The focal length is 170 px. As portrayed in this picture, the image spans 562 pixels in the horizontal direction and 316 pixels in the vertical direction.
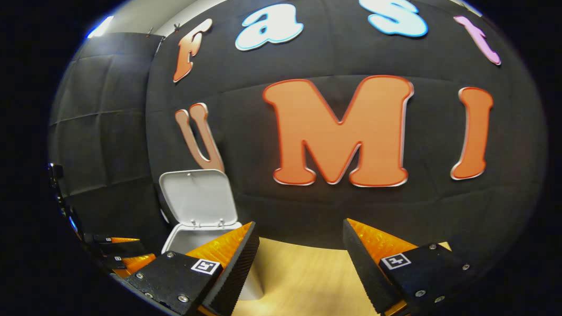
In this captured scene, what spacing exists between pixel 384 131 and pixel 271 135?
0.309 meters

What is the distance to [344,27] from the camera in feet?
0.997

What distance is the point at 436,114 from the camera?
277 mm

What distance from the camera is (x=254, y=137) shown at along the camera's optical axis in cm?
50.9

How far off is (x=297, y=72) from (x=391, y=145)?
327mm

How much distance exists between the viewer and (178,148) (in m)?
0.696

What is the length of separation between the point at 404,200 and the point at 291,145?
37.9cm

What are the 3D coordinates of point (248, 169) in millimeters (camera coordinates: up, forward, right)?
(-44, 553, -109)

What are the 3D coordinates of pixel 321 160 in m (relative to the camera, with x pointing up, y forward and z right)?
(-0.009, 0.454, 0.110)

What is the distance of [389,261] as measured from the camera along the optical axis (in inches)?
2.41

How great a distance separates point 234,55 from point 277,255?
0.893 meters

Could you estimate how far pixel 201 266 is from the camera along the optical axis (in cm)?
6.9

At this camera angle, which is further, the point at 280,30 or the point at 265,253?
the point at 265,253

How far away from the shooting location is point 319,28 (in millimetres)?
332

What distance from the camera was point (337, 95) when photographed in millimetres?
383

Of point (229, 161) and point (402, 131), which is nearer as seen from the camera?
point (402, 131)

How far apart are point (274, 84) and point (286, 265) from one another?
0.799 m

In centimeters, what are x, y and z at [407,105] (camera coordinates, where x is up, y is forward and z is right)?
(14.4, 31.7, 30.9)

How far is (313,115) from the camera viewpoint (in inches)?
16.52

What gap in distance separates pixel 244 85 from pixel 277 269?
0.837 meters
